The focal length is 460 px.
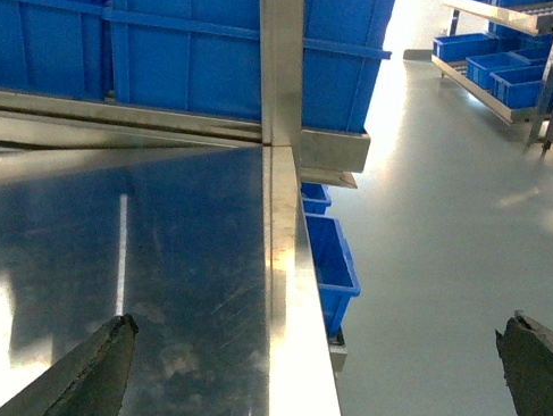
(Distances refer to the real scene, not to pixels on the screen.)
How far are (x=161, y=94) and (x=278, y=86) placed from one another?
8.88 inches

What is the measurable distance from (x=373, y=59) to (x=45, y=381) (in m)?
0.783

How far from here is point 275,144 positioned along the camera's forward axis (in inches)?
30.22

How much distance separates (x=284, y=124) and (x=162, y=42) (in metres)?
0.245

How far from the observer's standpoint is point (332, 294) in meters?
1.077

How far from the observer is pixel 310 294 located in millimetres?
435

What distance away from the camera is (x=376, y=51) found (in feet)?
2.526

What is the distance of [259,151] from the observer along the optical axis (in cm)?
75.0

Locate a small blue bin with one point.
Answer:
[329, 261]

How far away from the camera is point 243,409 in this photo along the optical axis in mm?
319

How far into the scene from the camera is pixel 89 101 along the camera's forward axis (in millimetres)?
777

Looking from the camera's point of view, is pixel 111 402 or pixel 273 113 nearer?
pixel 111 402

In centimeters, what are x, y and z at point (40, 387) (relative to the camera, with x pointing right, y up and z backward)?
(-4.1, -3.1, -7.7)

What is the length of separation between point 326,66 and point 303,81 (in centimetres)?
4.6

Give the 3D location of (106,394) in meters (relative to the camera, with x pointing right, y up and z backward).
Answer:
(-0.034, -0.037, -0.088)

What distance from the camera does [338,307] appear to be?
3.582 feet

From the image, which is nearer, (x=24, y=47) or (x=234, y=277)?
(x=234, y=277)
